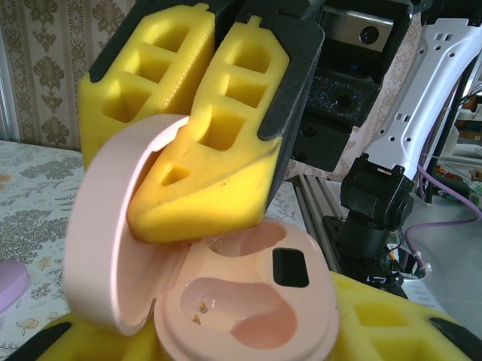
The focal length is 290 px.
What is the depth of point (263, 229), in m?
0.089
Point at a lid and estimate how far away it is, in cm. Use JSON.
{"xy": [109, 291], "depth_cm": 4.8}
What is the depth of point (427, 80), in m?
0.353
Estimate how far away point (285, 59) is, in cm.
7.7
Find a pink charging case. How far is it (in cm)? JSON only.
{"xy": [248, 293], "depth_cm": 6.6}
